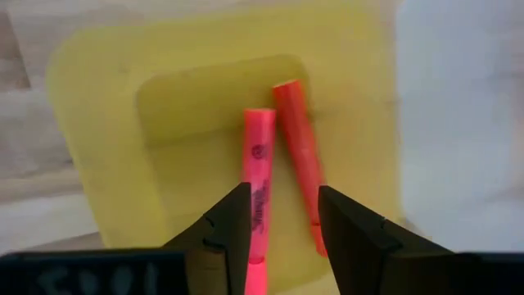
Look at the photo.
Q1. I want to touch the pink marker near (259,118). How should I move, in my own frame? Measure in centimeters. Leave out the unit. Use signs: + is right and down and forward.
A1. [-1.3, -2.1, +4.9]

Q2. Is the gripper lined up with the red marker near (288,93) to within 1.6cm? Yes or no?
A2. No.

Q3. How far to go forward till I'm level with the red marker near (288,93)? Measure in centimeters. Leave out the unit.
A3. 6.5

